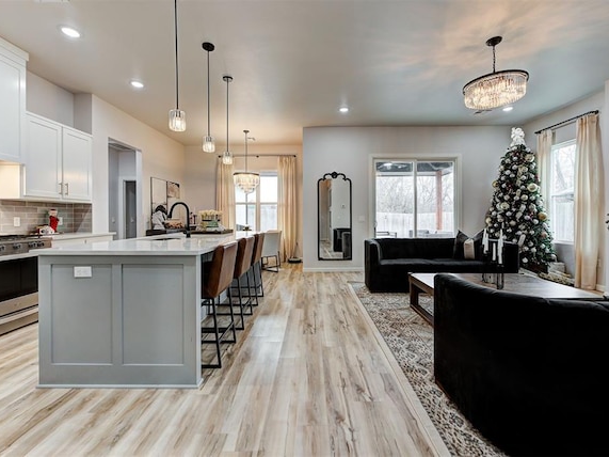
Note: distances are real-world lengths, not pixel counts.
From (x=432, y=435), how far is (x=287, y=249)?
6629mm

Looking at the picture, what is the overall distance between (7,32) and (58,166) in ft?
4.94

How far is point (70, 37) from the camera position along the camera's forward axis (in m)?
3.27

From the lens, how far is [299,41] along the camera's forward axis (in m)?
3.29

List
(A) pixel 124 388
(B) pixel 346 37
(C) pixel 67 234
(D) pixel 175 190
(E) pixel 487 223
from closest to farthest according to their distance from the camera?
(A) pixel 124 388, (B) pixel 346 37, (C) pixel 67 234, (E) pixel 487 223, (D) pixel 175 190

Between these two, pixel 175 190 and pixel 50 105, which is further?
pixel 175 190

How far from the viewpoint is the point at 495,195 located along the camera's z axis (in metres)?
5.83

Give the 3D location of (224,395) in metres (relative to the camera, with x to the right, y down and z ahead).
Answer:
(-0.52, 1.10, 2.02)

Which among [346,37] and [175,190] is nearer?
[346,37]

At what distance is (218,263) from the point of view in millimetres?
2321

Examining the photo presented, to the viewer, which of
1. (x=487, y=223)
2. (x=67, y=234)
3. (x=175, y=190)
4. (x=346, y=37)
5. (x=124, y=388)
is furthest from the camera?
(x=175, y=190)

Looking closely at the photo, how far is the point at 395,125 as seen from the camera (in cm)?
648

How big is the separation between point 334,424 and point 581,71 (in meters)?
5.23

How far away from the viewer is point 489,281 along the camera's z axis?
9.87ft

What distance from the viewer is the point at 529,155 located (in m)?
5.47

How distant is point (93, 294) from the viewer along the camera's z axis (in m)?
2.16

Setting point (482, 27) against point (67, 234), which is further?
point (67, 234)

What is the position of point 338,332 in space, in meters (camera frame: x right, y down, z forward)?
(0.35, 1.05, 3.08)

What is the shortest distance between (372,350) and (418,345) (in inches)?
16.7

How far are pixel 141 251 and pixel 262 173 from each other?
6.47 m

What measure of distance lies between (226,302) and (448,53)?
4.14 metres

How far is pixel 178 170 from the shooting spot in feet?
26.2

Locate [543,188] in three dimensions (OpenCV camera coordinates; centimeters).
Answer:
(452, -76, 567)
